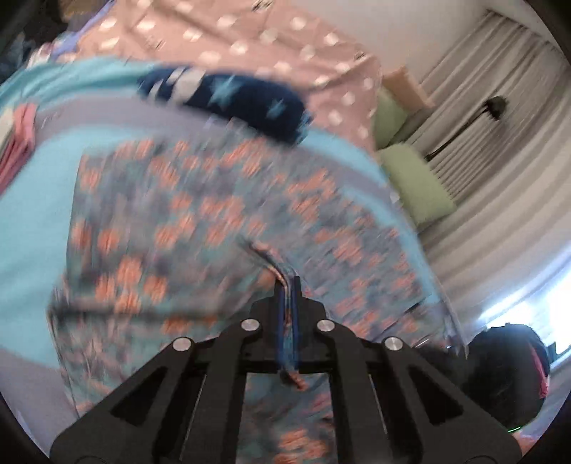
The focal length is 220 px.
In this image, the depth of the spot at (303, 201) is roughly 0.289 m.
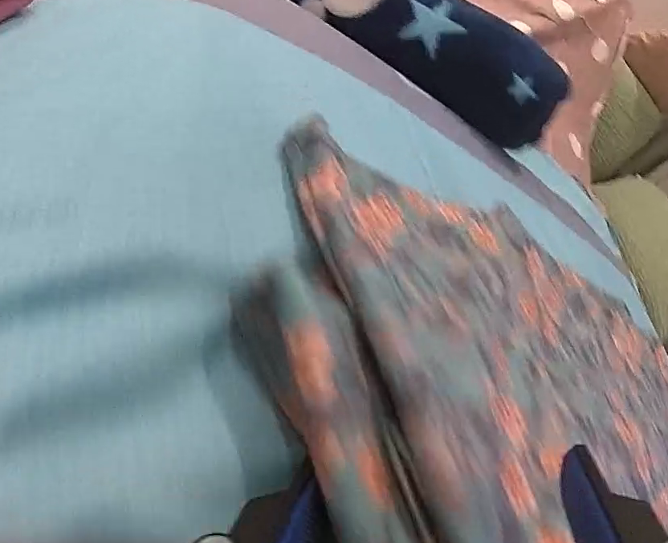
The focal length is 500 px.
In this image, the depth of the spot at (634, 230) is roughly 1.205 m.
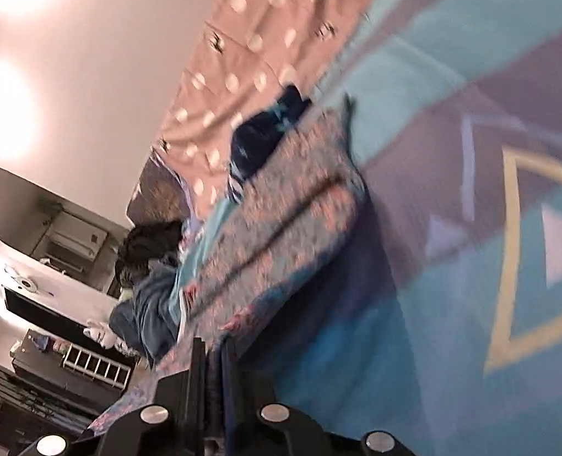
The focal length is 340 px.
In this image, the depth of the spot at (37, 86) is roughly 1.513 m.
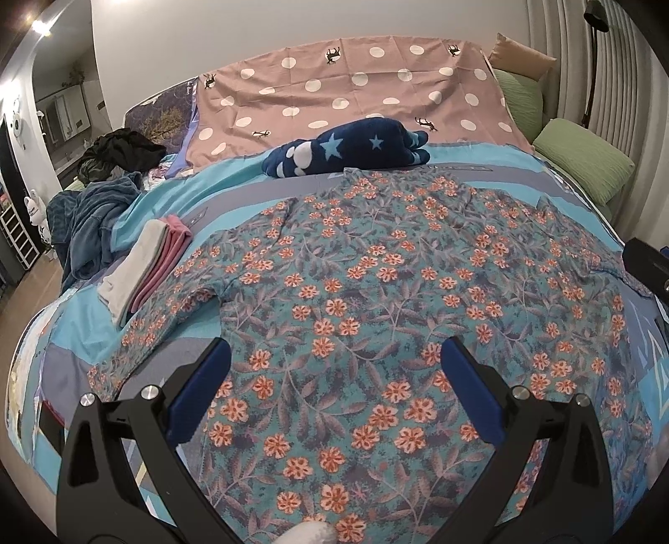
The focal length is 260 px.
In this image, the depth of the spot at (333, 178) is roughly 0.447 m.
